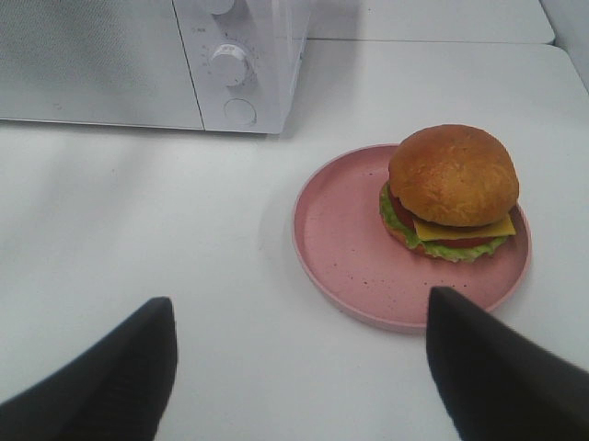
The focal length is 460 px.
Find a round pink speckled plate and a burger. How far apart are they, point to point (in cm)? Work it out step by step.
Round pink speckled plate: pixel (379, 282), depth ≈ 41.0 cm
Burger: pixel (451, 190), depth ≈ 36.5 cm
Difference in the image plane ≈ 9.4 cm
Depth difference = 41.0 − 36.5 = 4.5 cm
Straight-line distance = √(difference in the image plane² + depth difference²) = √(9.4² + 4.5²) = 10.4 cm
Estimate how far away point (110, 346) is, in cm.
9.0
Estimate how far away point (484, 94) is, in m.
0.597
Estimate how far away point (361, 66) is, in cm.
64.8
